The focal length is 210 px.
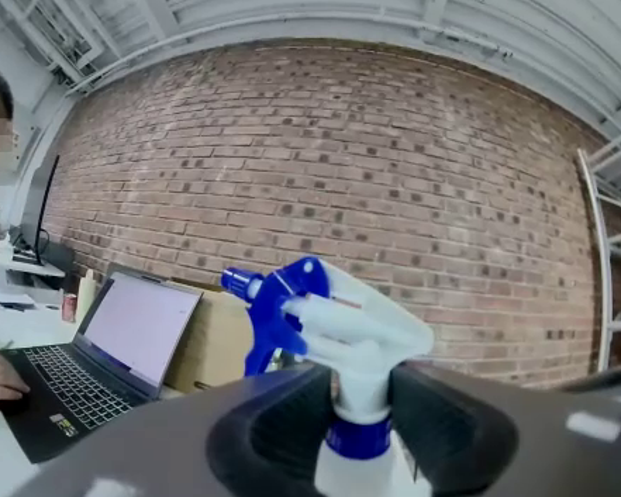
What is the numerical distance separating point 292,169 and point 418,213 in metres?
0.491

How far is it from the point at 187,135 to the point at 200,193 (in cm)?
36.1

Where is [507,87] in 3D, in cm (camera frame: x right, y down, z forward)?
(111.7, -100.7, 76.0)

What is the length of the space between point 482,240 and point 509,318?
314 mm

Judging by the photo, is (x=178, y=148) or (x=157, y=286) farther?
(x=178, y=148)

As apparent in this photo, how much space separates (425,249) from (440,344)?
1.054 ft

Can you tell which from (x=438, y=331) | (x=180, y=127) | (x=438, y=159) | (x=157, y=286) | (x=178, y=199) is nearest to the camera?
(x=157, y=286)

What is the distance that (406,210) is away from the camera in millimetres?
685

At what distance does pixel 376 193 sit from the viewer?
2.343ft

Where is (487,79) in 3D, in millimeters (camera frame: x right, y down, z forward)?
(978, -1031, 787)

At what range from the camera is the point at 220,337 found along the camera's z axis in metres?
0.452

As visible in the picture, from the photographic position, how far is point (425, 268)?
62.9cm

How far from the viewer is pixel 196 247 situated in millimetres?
773

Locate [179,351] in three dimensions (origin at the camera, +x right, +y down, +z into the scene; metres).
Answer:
(-0.314, 0.233, 0.445)

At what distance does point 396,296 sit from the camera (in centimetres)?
62.4

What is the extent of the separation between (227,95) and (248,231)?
0.769 m

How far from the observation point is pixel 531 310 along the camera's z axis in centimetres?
51.9

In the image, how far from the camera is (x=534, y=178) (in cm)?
62.6

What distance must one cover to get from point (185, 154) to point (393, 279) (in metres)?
1.025

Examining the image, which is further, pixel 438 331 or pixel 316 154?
pixel 316 154

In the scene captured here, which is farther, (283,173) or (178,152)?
(178,152)

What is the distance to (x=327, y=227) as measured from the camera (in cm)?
71.2

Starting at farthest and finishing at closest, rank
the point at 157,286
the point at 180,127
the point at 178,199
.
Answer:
the point at 180,127 → the point at 178,199 → the point at 157,286
